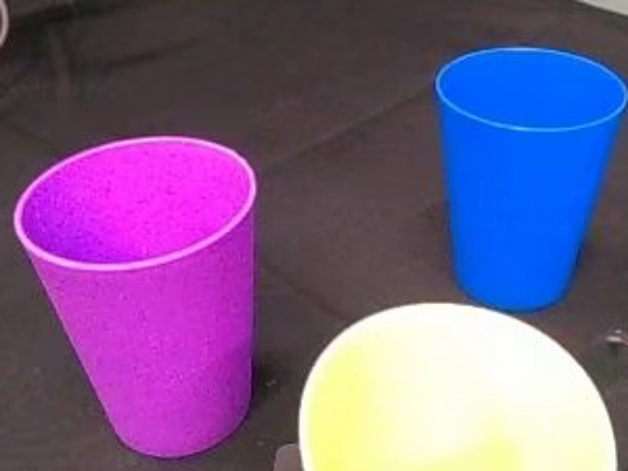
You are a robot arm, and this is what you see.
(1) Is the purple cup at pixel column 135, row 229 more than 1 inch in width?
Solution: Yes
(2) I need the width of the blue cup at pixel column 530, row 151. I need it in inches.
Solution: About 2.1 inches
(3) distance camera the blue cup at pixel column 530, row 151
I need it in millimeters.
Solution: About 255 millimeters
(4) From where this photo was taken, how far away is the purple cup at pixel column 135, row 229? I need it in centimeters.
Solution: About 25.6 centimeters
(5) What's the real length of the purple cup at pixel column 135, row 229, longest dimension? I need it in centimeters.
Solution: About 9.2 centimeters
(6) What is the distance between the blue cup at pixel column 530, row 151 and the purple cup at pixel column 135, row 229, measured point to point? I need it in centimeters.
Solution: About 12.5 centimeters
